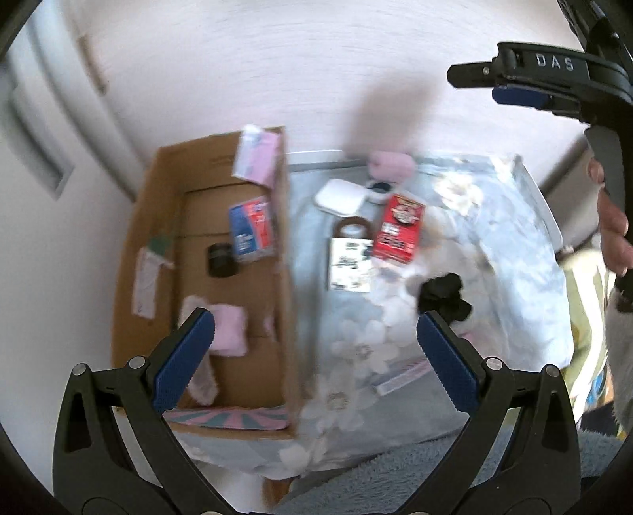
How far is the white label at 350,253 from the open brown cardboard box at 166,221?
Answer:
25.1 cm
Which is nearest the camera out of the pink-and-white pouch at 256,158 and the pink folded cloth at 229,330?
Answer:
The pink folded cloth
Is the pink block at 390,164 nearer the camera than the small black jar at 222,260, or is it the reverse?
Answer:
The small black jar
